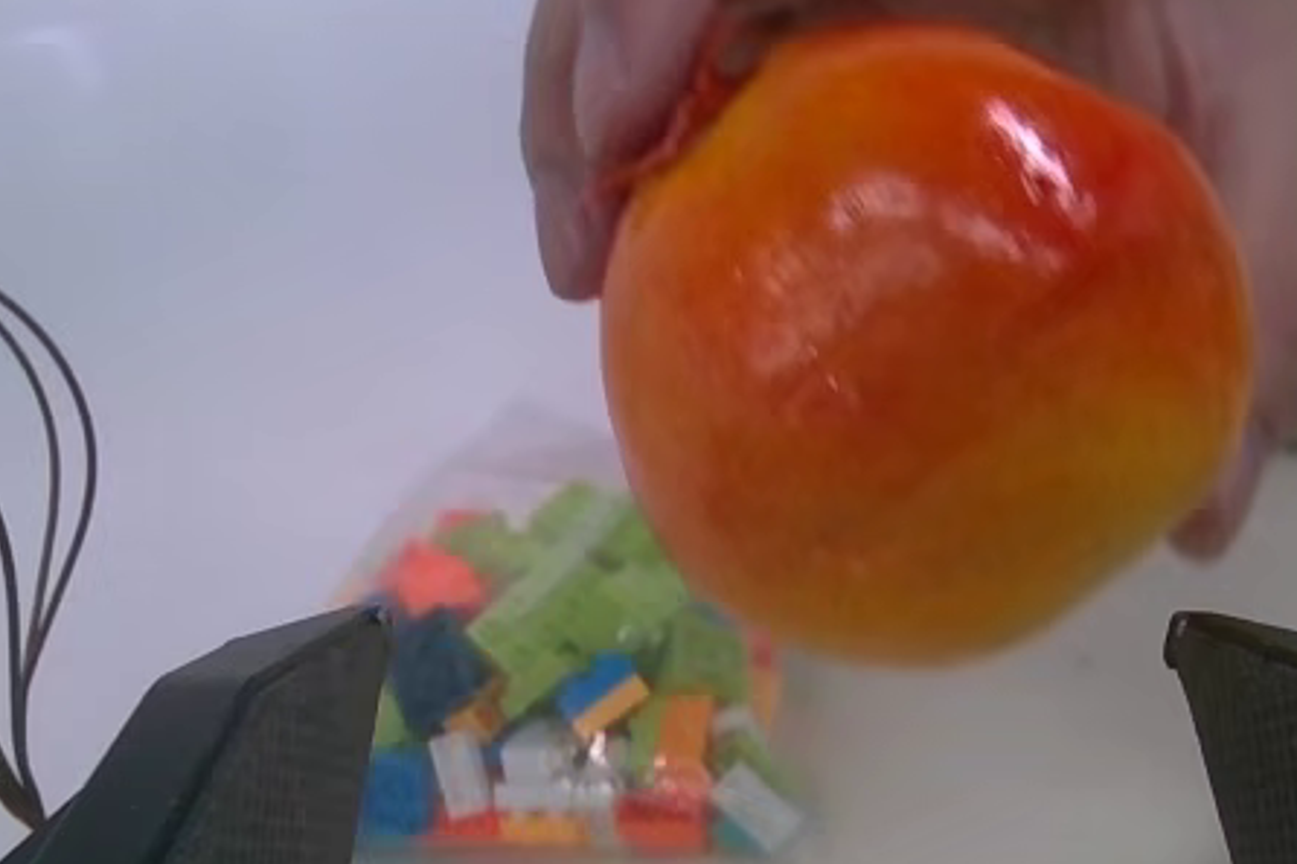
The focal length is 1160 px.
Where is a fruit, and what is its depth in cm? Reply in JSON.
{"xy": [926, 341], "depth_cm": 10.0}
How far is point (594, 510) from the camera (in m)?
0.509
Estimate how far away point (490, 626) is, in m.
0.465
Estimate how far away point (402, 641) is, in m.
0.475
